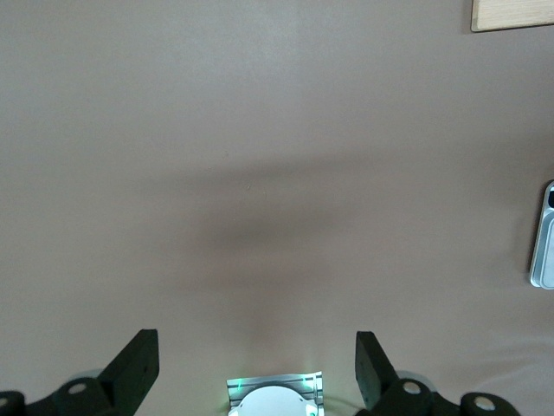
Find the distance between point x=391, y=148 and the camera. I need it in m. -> 0.533 metres
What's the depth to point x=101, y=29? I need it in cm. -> 46.0 centimetres
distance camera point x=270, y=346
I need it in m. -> 0.656 metres
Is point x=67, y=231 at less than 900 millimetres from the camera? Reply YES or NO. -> YES
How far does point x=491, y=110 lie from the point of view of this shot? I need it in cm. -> 51.9 centimetres
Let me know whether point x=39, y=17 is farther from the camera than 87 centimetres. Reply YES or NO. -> NO
